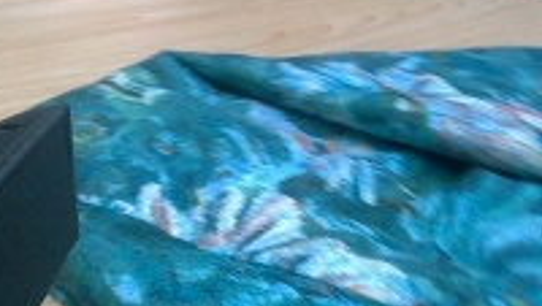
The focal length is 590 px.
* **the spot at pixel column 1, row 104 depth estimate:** 26 cm
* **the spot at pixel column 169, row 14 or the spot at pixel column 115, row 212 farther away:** the spot at pixel column 169, row 14
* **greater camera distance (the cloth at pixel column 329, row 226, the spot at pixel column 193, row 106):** the spot at pixel column 193, row 106
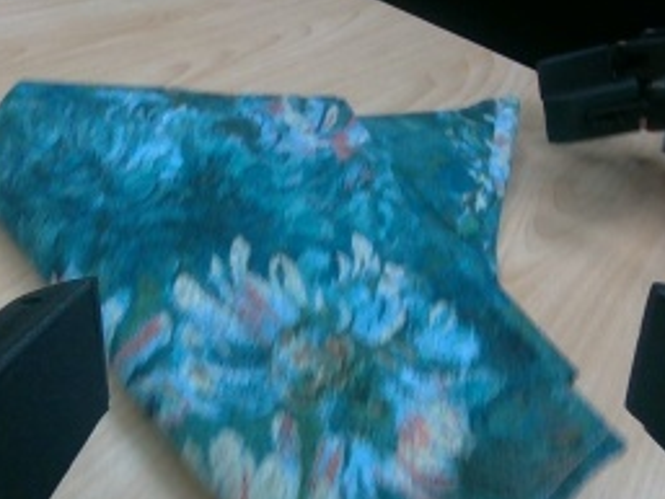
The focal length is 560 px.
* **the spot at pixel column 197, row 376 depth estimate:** 16 cm
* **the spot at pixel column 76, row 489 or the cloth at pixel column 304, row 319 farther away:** the cloth at pixel column 304, row 319
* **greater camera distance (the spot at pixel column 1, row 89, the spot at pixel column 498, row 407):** the spot at pixel column 1, row 89
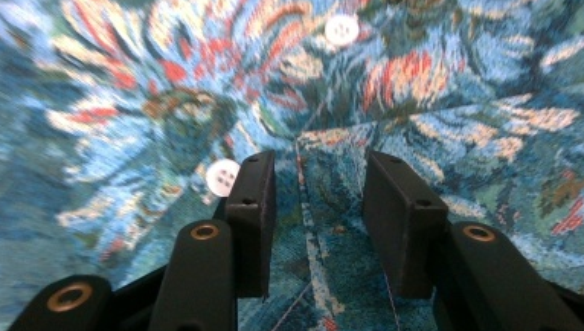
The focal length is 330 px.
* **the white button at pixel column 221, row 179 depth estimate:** 11 cm
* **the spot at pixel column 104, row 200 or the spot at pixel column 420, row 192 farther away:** the spot at pixel column 104, row 200
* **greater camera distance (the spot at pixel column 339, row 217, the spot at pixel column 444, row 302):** the spot at pixel column 339, row 217
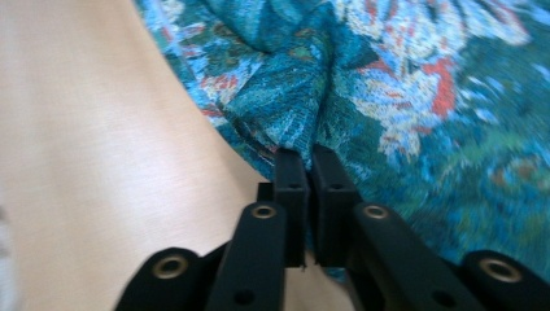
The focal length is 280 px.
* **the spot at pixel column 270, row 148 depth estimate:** 10 cm
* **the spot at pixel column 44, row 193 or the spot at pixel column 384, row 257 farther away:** the spot at pixel column 44, row 193
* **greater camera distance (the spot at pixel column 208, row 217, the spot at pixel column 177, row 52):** the spot at pixel column 177, row 52
